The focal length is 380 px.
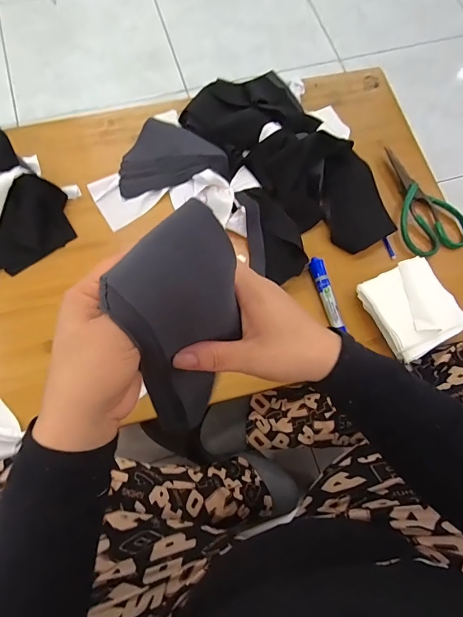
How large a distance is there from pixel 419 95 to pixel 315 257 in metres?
0.81

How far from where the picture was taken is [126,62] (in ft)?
3.19

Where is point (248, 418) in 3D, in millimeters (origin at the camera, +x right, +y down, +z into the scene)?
(23, 155, 528)

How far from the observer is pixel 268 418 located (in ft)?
1.72

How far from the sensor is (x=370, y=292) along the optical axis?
50.1cm

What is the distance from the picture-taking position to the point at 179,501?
45.6 centimetres

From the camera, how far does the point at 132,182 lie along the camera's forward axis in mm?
576

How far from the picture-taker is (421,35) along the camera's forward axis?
1.07m

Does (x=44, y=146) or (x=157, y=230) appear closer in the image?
(x=157, y=230)

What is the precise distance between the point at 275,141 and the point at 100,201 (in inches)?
10.78

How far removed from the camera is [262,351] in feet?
0.83

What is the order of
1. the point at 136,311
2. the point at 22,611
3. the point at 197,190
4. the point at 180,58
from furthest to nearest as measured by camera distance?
1. the point at 180,58
2. the point at 197,190
3. the point at 22,611
4. the point at 136,311

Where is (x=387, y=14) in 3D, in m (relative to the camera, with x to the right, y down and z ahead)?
(0.439, -0.830, 1.145)

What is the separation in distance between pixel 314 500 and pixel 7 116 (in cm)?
102.0

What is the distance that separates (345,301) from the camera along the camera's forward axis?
1.795ft

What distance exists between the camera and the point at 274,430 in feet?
1.71

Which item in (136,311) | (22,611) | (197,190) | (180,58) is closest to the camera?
(136,311)

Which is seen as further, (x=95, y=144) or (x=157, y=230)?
(x=95, y=144)

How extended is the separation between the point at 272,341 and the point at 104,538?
0.29m

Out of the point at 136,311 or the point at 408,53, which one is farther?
the point at 408,53

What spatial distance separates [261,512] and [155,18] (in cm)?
115.9

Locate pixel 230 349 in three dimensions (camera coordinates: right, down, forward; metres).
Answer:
(-0.001, 0.028, 0.252)

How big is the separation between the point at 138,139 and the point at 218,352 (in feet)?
1.53
